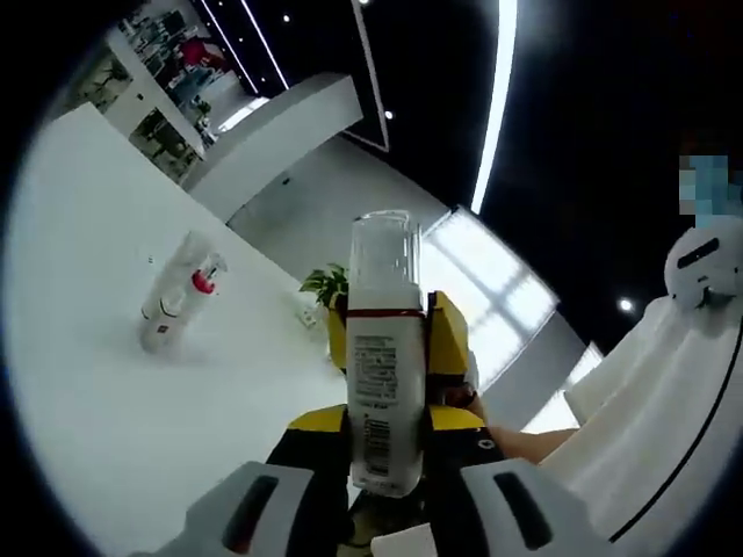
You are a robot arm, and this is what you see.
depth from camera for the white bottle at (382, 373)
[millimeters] 90 mm
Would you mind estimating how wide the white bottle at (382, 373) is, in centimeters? 3.1 cm
